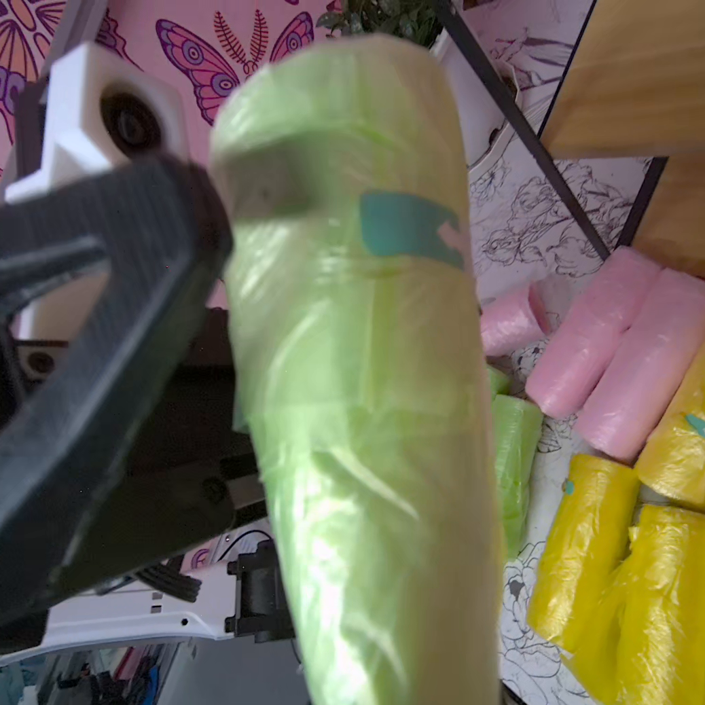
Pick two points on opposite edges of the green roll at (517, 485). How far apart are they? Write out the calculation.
True size: about 13.1 cm
Edge pixels: (517, 399), (517, 554)
Size in pixels = 554 - 399 = 155 px
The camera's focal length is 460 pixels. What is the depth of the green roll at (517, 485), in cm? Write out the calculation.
Depth = focal length * true size / size in pixels = 460 * 13.1 / 155 = 38.9 cm
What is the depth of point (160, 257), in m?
0.056
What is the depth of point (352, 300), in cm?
7.0
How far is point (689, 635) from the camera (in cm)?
29.3
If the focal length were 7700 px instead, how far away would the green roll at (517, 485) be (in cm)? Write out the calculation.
Depth = focal length * true size / size in pixels = 7700 * 13.1 / 155 = 650.8 cm
